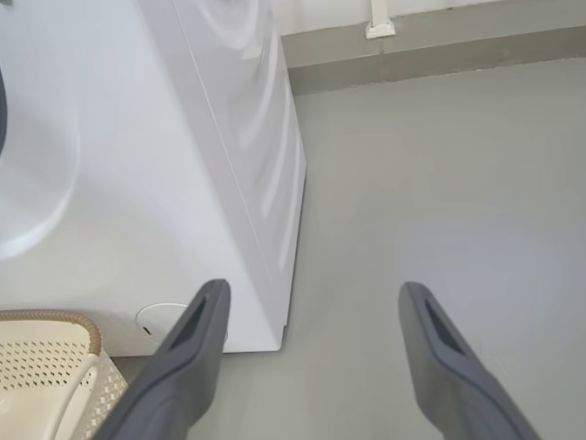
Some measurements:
- pixel (414,247) depth (from camera) (meters): 0.610
- farther target (pixel (21,164), pixel (259,297)): pixel (259,297)
- pixel (36,378) camera depth (meters): 0.555
- camera depth of pixel (153,76) (meters): 0.287
- pixel (113,132) camera depth (meters): 0.320
- pixel (420,236) depth estimate (meters): 0.623
- real distance pixel (414,247) to pixel (259,297) (meters): 0.273
